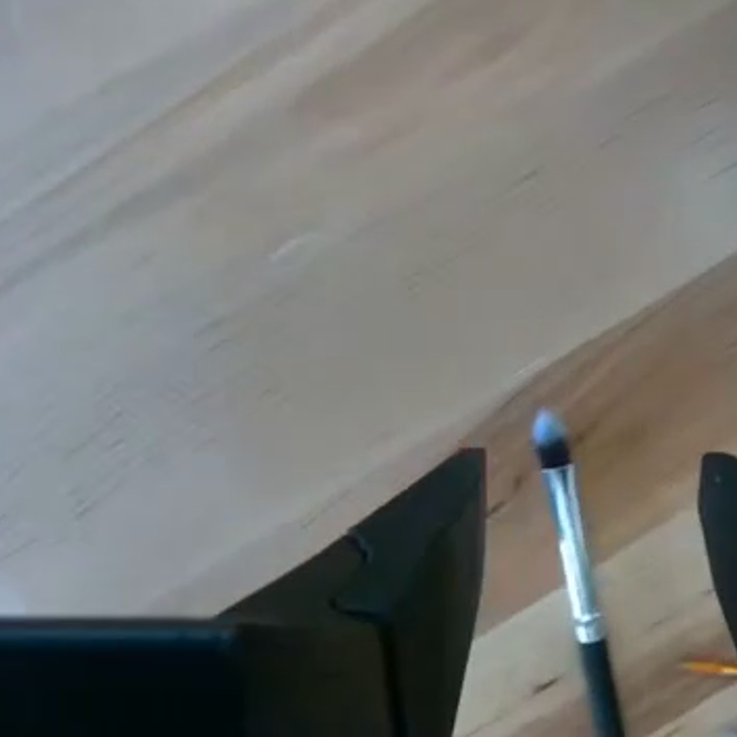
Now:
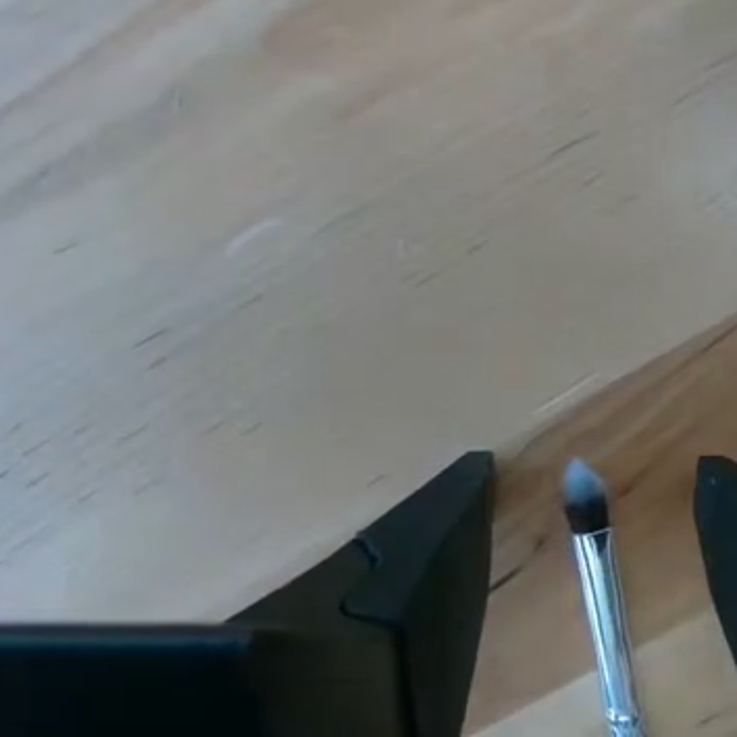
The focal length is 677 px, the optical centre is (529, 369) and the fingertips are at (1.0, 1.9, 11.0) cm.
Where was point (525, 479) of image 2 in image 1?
[505, 431]
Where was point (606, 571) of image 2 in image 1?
[570, 502]
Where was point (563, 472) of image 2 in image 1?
[533, 422]
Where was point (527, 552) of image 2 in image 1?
[509, 489]
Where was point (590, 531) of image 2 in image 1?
[555, 467]
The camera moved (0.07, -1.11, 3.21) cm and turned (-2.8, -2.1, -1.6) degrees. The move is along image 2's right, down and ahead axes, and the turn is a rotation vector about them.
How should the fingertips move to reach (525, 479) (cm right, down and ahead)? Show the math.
Same point in image 1: (505, 431)
Lens distortion: small
With the camera's turn undone = (505, 431) rotated by (2.8, 2.1, 1.6) degrees = (529, 397)
Disparity in y = 397 - 479 = -82 px
Pixels from centre = 397 - 369 = 28 px
Depth = (focal length * move down - pixels from centre * move ahead) / disparity = (677 * (-1.11) - 28 * 3.21) / (-82) = (-751.47 - 89.88) / (-82) = -841.35 / (-82) = 10.3 cm
Right of the camera = (x - centre x) * depth / focal length = (525 - 529) * 10.3 / 677 = -0.1 cm
Down from the camera = (y - centre y) * depth / focal length = (479 - 369) * 10.3 / 677 = 1.7 cm
From the fingertips = (right, down, depth) - fingertips = (-0.1, 1.7, 10.3) - (1.0, 1.9, 11.0) = (-1.1, -0.2, -0.7) cm
Is that point where the fingertips would close? yes
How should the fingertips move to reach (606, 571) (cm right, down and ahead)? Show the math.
Same point in image 1: (570, 502)
Lens distortion: small
With the camera's turn undone = (570, 502) rotated by (2.8, 2.1, 1.6) degrees = (591, 470)
Disparity in y = 470 - 571 = -101 px
Pixels from centre = 470 - 369 = 101 px
Depth = (focal length * move down - pixels from centre * move ahead) / disparity = (677 * (-1.11) - 101 * 3.21) / (-101) = (-751.47 - 324.21) / (-101) = -1075.68 / (-101) = 10.7 cm
Right of the camera = (x - centre x) * depth / focal length = (606 - 529) * 10.7 / 677 = 1.2 cm
Down from the camera = (y - centre y) * depth / focal length = (571 - 369) * 10.7 / 677 = 3.2 cm
From the fingertips = (right, down, depth) - fingertips = (1.2, 3.2, 10.7) - (1.0, 1.9, 11.0) = (0.2, 1.3, -0.3) cm
Is that point where the fingertips would close? maybe
